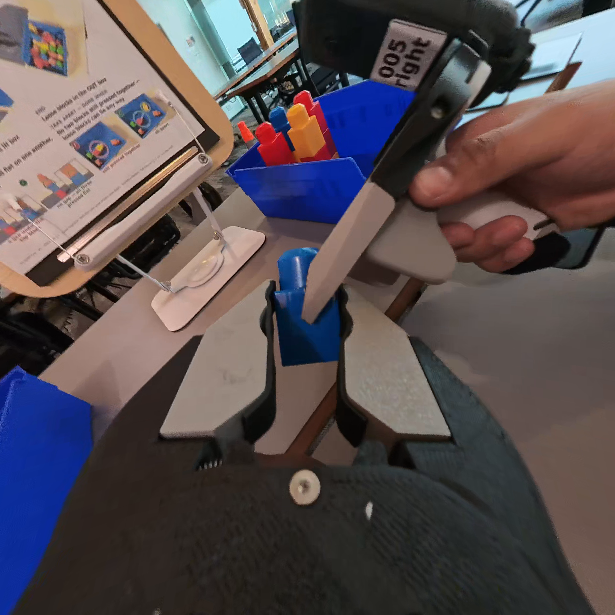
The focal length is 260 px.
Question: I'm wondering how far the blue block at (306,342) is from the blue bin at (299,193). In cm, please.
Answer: I get 30.2 cm.

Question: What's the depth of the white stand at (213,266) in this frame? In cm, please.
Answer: Roughly 45.8 cm.

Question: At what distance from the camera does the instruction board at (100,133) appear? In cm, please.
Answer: It's 30.5 cm away.

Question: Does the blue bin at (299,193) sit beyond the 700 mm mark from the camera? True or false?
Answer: False

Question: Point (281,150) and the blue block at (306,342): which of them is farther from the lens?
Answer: Probably point (281,150).

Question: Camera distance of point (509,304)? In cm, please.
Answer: Depth: 20.6 cm.

